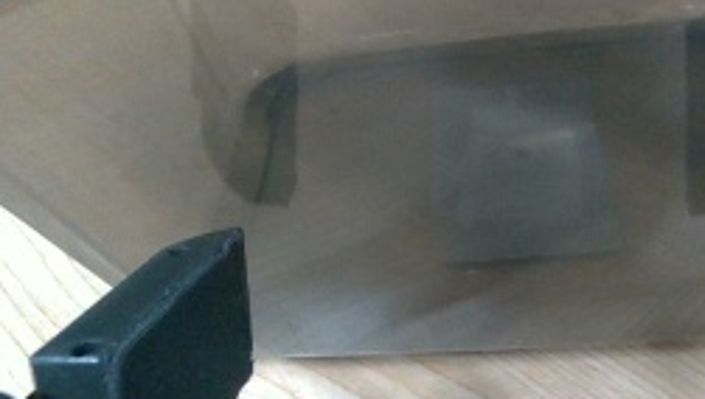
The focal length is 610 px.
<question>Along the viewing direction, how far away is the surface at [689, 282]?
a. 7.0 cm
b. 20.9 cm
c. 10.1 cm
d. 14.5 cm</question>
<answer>c</answer>
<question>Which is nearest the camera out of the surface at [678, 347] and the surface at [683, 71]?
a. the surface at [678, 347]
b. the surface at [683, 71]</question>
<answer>b</answer>
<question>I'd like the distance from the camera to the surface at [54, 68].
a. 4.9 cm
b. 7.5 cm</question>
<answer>b</answer>
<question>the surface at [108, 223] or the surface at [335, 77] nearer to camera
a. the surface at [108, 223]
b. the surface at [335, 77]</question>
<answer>b</answer>
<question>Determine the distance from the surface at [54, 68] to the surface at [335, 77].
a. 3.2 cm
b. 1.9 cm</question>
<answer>a</answer>
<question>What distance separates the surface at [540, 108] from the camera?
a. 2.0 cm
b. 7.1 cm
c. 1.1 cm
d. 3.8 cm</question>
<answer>b</answer>
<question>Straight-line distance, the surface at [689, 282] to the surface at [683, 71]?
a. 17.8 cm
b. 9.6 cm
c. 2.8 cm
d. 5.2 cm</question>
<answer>d</answer>
